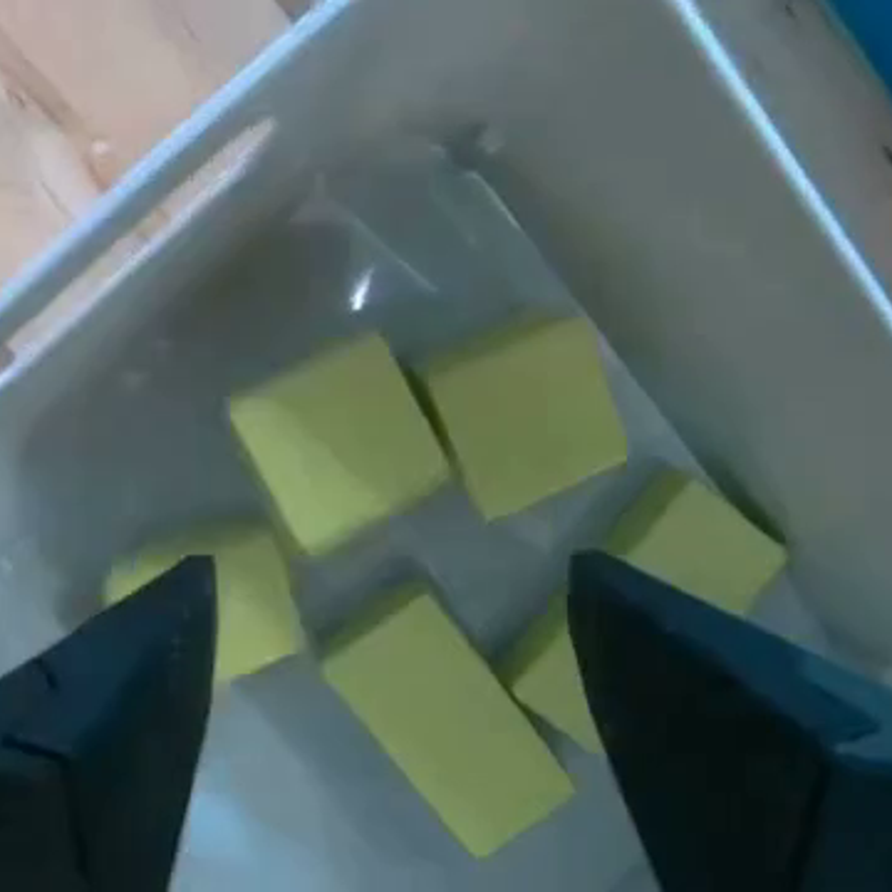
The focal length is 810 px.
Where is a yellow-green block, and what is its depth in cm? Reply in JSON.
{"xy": [405, 670], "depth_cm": 18.0}
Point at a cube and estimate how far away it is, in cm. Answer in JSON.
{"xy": [521, 400], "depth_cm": 15.8}
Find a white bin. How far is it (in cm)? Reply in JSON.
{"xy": [633, 184], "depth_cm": 12.4}
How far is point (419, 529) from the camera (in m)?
0.188
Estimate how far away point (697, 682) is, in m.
0.076
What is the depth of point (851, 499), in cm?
13.8
